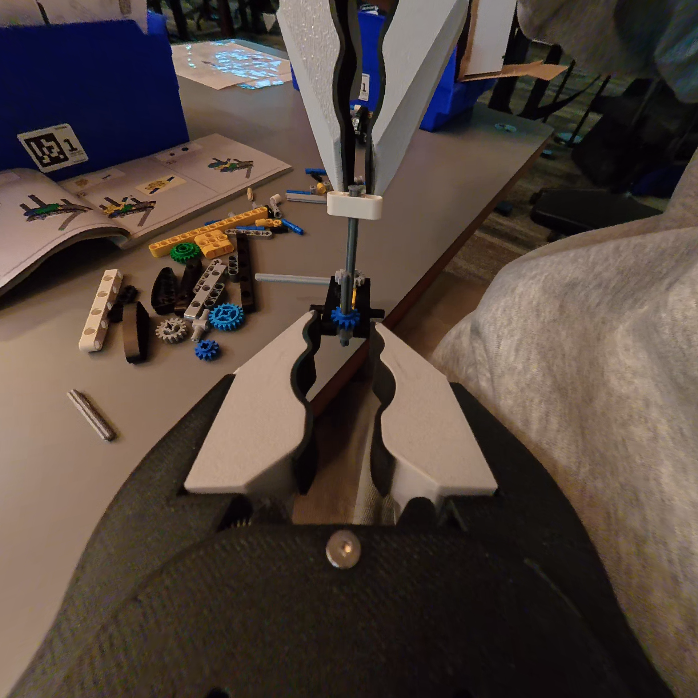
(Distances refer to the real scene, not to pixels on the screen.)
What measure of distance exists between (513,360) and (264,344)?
5.58 inches

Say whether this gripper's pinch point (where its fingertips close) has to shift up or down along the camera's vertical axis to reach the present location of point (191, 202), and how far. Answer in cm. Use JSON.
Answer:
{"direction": "up", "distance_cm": 12.1}

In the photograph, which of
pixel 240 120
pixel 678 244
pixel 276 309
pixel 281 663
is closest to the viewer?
pixel 281 663

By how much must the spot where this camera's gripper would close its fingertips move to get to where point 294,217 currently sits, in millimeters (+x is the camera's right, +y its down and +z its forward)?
(-52, -110, 124)

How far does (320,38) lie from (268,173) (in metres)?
0.24

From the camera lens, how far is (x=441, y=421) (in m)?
0.08

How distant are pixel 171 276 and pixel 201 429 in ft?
0.57

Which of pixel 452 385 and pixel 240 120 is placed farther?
pixel 240 120

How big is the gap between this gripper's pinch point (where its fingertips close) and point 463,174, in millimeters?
314

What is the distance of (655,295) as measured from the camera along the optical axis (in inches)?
5.16

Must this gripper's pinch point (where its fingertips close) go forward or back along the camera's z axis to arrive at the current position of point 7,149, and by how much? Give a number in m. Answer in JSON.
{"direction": "forward", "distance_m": 0.086}

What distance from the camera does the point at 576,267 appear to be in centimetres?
13.1

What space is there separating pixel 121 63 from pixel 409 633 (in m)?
0.43

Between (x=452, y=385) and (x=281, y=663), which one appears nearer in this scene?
(x=281, y=663)

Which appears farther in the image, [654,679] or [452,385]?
[452,385]

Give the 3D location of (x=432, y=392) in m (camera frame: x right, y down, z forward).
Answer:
(0.025, 0.013, 0.089)

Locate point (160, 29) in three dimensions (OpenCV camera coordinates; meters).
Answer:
(-0.176, -0.298, 0.273)

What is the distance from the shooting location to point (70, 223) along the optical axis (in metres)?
0.21

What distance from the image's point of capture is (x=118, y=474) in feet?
0.46

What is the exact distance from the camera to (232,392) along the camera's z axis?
0.09 metres

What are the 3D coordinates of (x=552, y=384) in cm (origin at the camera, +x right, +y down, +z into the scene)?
(6.8, 1.2, 9.7)

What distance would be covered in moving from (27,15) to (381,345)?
0.35 meters

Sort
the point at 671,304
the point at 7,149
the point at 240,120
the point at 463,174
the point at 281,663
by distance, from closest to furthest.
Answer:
the point at 281,663, the point at 671,304, the point at 7,149, the point at 463,174, the point at 240,120

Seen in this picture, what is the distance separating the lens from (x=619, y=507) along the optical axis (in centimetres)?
7.8

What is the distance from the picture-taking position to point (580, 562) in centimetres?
5.2

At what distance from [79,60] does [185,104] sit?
8.73 inches

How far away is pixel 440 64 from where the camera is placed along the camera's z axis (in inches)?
3.82
